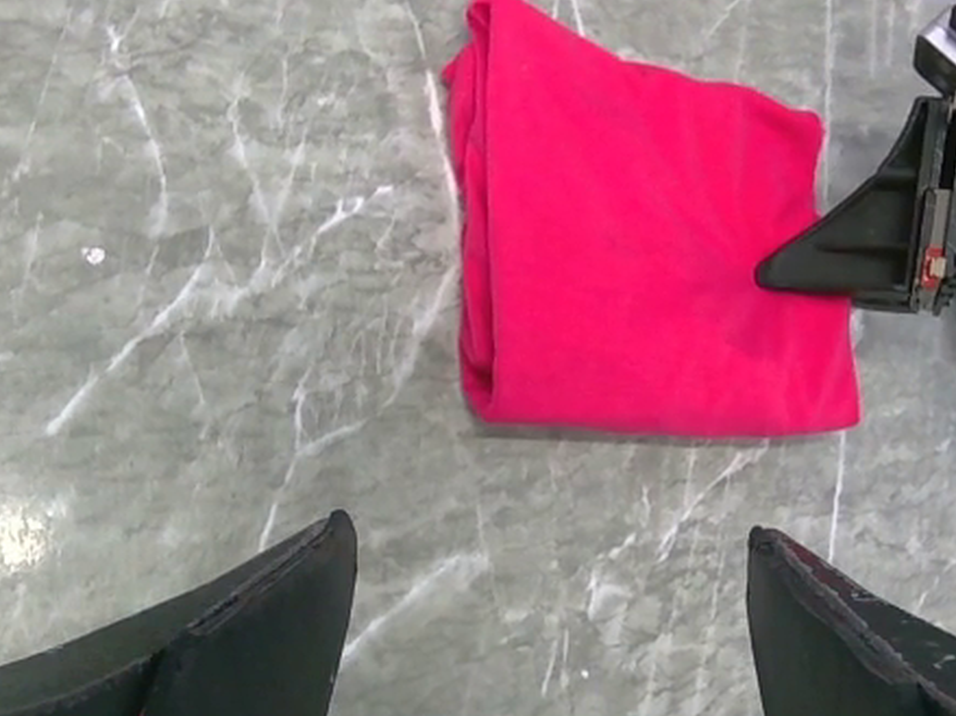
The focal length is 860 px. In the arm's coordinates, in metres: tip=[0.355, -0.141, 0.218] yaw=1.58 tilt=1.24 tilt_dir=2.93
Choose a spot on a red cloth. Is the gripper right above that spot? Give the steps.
Red cloth: at (626, 186)
Spot straight below the gripper: (270, 616)
Gap right in the picture ≈ 0.135 m
Gap up in the picture ≈ 0.213 m
Picture right, in the arm's axes = (cos(yaw), sin(yaw)) = (cos(1.58), sin(1.58)) = (-0.009, 1.000)
Picture up, in the arm's axes = (-sin(yaw), cos(yaw)) = (-1.000, -0.009)
Move = gap right * picture right + gap up * picture up = 0.135 * (-0.009, 1.000) + 0.213 * (-1.000, -0.009) = (-0.214, 0.133) m
Target = tip + move = (0.355, -0.141) + (-0.214, 0.133) = (0.141, -0.008) m
Distance to move = sqrt((-0.214)^2 + 0.133^2) = 0.252 m
Lined up (within 0.02 m)? 0.252 >= 0.02, so no
